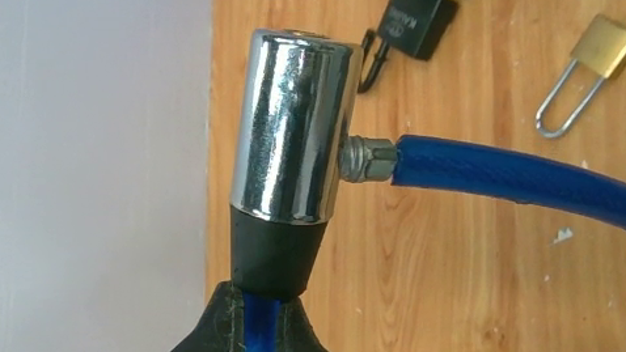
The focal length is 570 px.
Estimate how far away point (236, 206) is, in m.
0.130
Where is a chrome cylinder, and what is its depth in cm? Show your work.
Pixel: (303, 68)
Edge pixels: (282, 223), (308, 34)
Size in pixels = sqrt((308 - 282)^2 + (223 - 34)^2) = 191 px
Actual size ≈ 4.0 cm
Distance from the camera = focal length * actual size / size in pixels = 570 * 4.0 / 191 = 11.9 cm
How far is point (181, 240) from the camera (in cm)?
73.3
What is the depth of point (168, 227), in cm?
72.3
